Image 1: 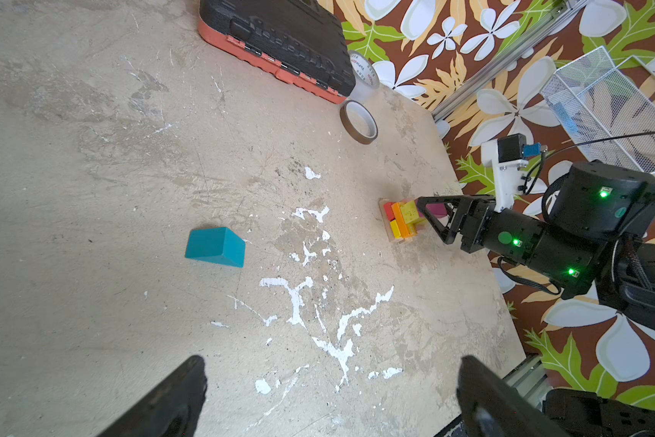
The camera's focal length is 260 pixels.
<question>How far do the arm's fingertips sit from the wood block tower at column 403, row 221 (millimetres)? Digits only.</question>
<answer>367</answer>
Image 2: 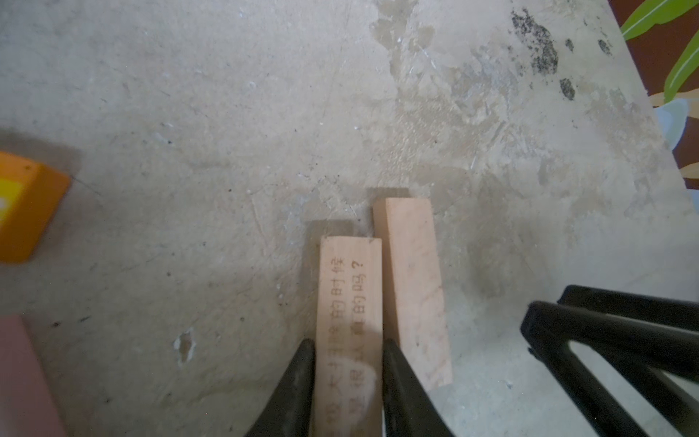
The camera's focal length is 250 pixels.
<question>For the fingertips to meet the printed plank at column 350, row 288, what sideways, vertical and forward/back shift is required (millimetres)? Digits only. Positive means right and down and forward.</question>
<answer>(2, -23, 10)</answer>
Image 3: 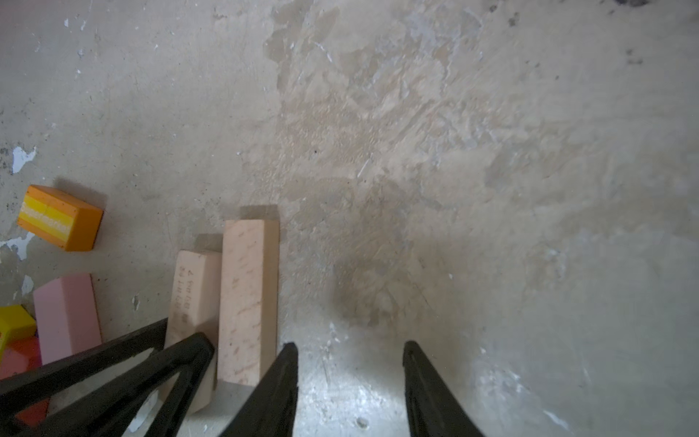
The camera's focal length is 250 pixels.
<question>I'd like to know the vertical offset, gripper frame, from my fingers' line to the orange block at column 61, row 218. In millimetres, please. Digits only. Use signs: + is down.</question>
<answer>-15</answer>
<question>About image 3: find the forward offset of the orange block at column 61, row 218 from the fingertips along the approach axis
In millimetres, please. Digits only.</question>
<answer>84</answer>
